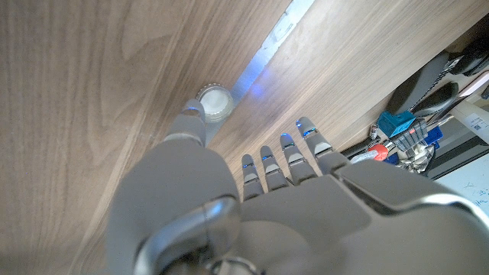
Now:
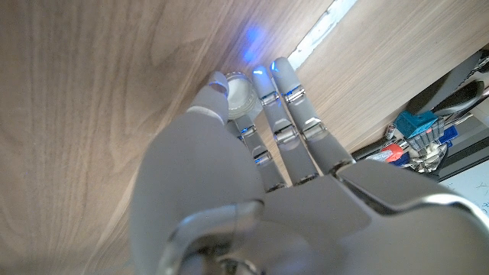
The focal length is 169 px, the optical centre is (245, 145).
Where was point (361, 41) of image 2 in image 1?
[323, 40]
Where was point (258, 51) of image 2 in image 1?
[225, 48]
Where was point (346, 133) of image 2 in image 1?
[325, 130]
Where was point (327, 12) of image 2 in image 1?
[286, 13]
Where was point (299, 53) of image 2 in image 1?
[265, 50]
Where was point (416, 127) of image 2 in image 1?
[395, 126]
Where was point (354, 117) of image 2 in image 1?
[331, 114]
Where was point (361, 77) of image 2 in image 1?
[330, 75]
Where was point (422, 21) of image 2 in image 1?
[379, 22]
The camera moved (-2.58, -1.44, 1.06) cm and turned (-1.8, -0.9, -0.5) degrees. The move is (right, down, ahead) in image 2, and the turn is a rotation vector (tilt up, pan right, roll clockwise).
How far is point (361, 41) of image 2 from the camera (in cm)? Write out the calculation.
In image 1: (323, 40)
Lens distortion: small, but non-square pixels can throw off triangulation
Estimated depth ≈ 16.7 cm
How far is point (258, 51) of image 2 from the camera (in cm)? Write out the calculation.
In image 1: (225, 48)
Lens distortion: small, but non-square pixels can throw off triangulation
Estimated depth ≈ 14.0 cm
